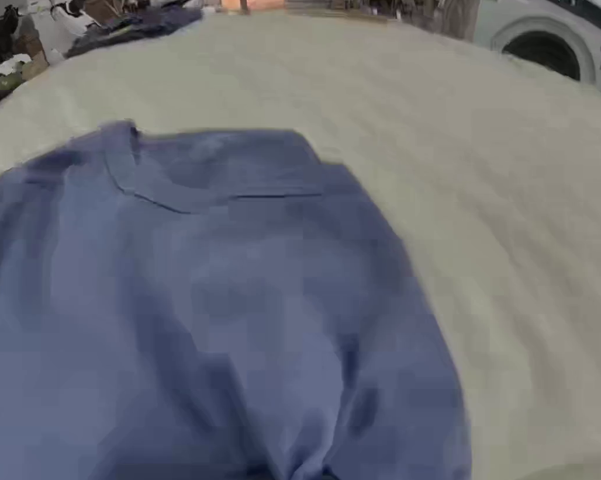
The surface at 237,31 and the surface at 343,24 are 8.7 inches apart.
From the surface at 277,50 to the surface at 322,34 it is 5.7 inches.
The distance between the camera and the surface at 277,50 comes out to 16.2 inches.
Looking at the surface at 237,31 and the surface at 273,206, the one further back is the surface at 237,31.
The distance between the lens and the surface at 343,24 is 23.9 inches.
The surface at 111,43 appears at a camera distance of 22.1 inches.
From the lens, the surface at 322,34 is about 19.8 inches away.
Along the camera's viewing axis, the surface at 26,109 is 14.2 inches out.
